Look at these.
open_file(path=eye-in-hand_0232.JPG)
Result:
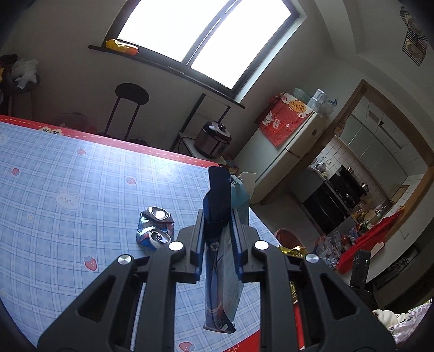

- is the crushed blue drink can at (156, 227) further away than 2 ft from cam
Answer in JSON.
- {"answer": false}
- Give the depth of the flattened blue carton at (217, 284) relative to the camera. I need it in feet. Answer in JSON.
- {"answer_ft": 0.3}
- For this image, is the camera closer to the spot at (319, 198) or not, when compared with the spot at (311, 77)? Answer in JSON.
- {"answer": false}
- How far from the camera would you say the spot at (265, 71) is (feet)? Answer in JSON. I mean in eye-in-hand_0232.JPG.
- {"answer_ft": 4.8}
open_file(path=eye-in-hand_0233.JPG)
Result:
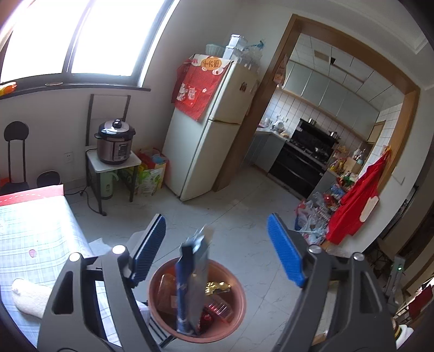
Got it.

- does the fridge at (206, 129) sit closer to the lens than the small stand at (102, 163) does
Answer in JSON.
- {"answer": false}
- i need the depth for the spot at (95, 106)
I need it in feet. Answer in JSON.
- {"answer_ft": 3.1}
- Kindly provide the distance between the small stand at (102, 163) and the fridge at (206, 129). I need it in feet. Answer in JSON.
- {"answer_ft": 2.8}
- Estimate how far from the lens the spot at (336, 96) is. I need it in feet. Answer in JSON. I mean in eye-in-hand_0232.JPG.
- {"answer_ft": 5.2}
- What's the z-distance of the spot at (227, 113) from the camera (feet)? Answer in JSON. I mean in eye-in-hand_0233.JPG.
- {"answer_ft": 4.4}
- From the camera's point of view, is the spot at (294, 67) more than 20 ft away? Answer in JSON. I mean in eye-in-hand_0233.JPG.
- {"answer": false}
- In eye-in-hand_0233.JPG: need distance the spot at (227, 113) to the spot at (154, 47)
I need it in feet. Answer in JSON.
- {"answer_ft": 2.9}
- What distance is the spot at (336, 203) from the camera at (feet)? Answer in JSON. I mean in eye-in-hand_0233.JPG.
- {"answer_ft": 6.4}
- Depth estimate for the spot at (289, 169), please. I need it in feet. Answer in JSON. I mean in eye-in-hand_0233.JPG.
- {"answer_ft": 9.4}
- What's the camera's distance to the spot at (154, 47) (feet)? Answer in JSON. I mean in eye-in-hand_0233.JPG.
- {"answer_ft": 3.4}
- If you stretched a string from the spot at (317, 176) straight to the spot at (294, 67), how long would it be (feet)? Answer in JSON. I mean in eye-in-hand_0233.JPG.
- {"answer_ft": 7.0}
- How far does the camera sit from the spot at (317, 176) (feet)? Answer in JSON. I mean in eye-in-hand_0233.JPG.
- {"answer_ft": 8.4}
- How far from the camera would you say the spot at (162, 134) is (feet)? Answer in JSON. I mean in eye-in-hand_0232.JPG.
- {"answer_ft": 4.9}
